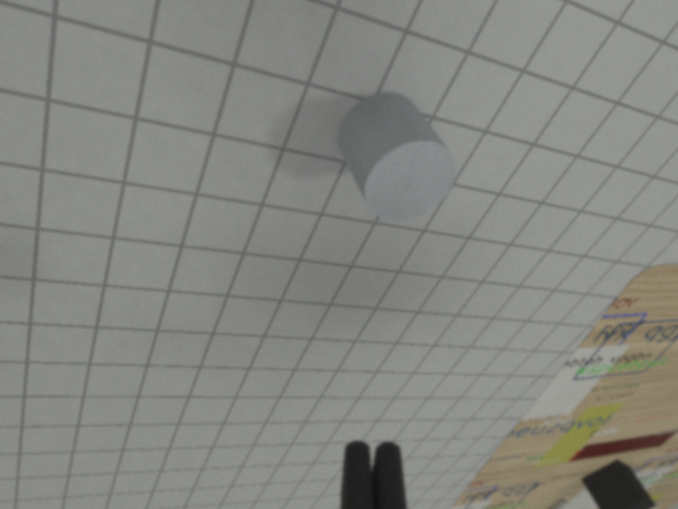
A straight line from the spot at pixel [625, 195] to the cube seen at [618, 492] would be 263 millimetres long.
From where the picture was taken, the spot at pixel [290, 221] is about 155 millimetres away.
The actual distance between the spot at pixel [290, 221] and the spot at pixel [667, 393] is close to 272 millimetres.
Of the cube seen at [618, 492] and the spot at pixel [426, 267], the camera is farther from the cube seen at [618, 492].
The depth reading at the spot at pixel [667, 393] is 318 millimetres.
